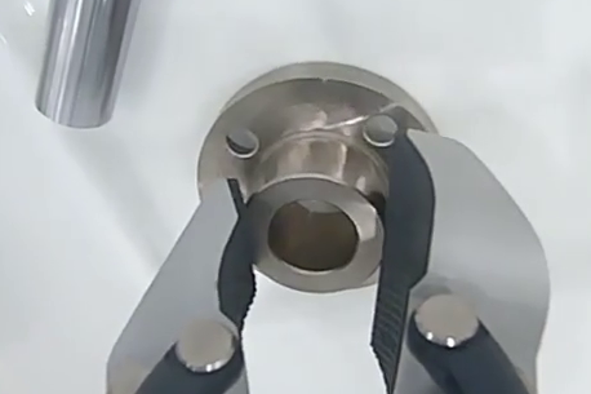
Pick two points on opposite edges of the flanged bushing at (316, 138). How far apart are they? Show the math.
Real size ≈ 5.0 cm
Edge pixels: (264, 271), (345, 66)
Size in pixels = sqrt((345 - 264)^2 + (271 - 66)^2) = 220 px
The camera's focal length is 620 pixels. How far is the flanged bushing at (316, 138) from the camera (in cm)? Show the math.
Depth = focal length * real size / size in pixels = 620 * 5.0 / 220 = 14.1 cm
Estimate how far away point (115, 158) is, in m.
0.158
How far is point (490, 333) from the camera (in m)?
0.092
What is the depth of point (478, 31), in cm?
14.0
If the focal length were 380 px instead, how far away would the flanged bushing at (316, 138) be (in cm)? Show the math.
Depth = focal length * real size / size in pixels = 380 * 5.0 / 220 = 8.6 cm
